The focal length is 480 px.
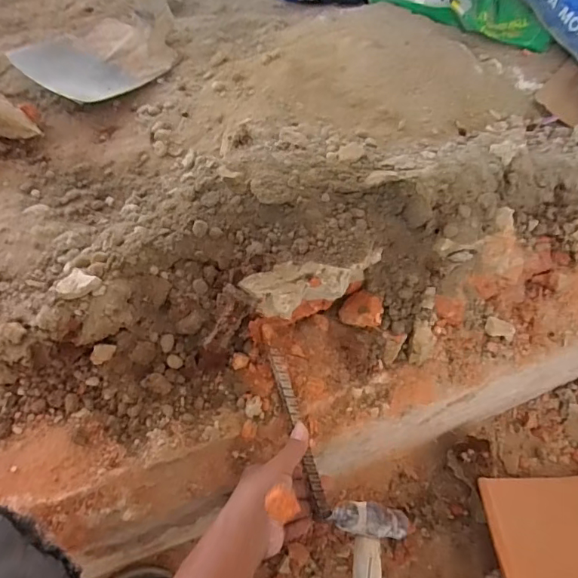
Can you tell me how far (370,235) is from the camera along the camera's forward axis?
54.7cm

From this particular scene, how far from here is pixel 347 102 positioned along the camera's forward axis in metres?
0.67

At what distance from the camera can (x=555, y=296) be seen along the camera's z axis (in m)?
0.65

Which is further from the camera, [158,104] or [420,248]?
[158,104]

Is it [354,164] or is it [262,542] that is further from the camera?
[354,164]

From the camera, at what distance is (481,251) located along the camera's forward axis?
1.968 feet

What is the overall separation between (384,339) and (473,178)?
0.727 feet

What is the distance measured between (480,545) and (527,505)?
0.09 meters

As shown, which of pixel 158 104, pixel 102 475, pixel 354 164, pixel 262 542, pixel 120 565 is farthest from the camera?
pixel 158 104

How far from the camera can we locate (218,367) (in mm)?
536

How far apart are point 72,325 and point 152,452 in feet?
0.51

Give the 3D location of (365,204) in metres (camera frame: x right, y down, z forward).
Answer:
(0.088, -0.097, 0.555)

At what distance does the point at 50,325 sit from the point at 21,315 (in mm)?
38

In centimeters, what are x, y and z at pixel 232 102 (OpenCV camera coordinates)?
(-8.2, -26.7, 68.9)

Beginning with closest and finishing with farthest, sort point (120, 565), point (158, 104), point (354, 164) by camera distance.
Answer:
1. point (354, 164)
2. point (120, 565)
3. point (158, 104)

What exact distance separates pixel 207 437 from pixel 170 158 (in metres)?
0.37

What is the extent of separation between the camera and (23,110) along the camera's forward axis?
663mm

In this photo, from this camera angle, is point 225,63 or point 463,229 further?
point 225,63

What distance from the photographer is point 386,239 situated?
0.56m

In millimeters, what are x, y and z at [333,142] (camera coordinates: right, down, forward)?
(56, -185, 607)

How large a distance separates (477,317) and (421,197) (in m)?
0.17

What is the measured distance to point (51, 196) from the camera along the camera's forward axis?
24.21 inches

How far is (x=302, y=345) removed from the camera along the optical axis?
22.56 inches
